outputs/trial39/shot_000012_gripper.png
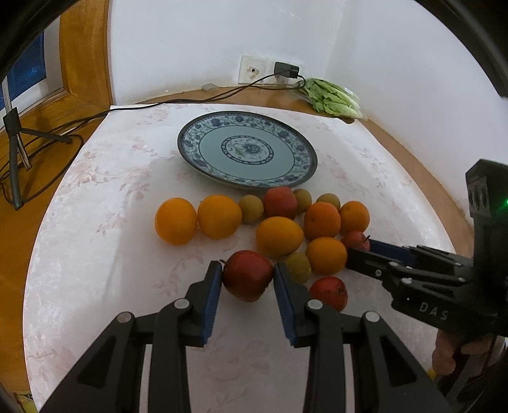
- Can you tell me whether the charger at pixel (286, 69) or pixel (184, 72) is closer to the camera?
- pixel (184, 72)
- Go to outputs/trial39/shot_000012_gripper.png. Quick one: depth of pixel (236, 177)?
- 20.0 cm
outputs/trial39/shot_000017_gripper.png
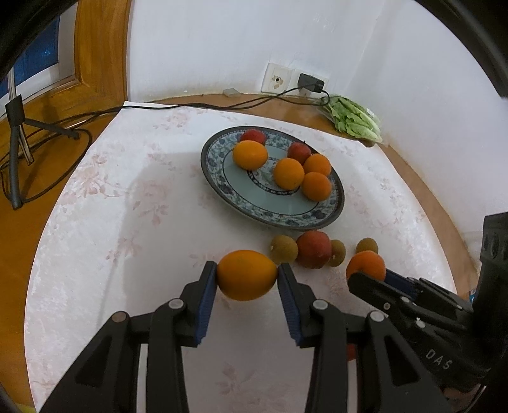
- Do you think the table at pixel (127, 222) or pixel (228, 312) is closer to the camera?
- pixel (228, 312)
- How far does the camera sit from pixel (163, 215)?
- 16.4 cm
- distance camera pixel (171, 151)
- 21.8 cm
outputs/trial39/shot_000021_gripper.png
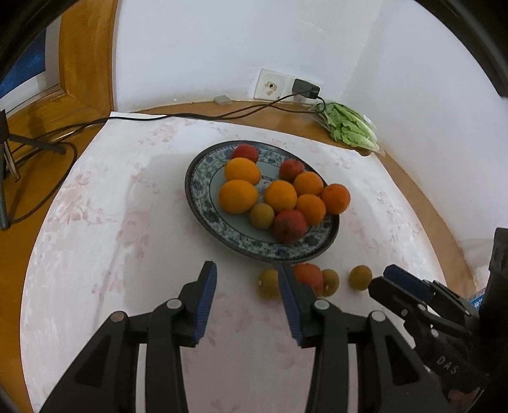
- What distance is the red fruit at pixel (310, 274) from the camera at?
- 14.1 cm
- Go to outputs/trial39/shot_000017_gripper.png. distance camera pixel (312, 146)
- 31.1 cm
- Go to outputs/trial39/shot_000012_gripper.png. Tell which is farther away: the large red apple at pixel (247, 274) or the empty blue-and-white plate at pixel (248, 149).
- the empty blue-and-white plate
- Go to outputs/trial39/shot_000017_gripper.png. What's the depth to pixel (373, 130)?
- 40.9 cm
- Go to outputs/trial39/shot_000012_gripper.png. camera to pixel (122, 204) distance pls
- 16.3 cm
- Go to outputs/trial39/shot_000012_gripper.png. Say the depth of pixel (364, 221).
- 16.5 cm
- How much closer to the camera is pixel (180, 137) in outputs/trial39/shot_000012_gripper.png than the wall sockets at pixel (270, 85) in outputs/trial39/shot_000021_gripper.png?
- 20.6 cm
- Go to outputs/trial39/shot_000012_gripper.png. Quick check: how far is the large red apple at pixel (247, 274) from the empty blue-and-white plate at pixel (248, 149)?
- 17.7 cm
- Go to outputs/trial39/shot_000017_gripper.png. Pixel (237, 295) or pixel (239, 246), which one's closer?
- pixel (237, 295)
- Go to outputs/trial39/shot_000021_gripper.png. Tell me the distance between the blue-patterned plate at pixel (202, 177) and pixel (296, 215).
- 10.5 cm
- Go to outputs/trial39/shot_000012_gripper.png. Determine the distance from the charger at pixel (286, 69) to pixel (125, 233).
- 55.5 cm
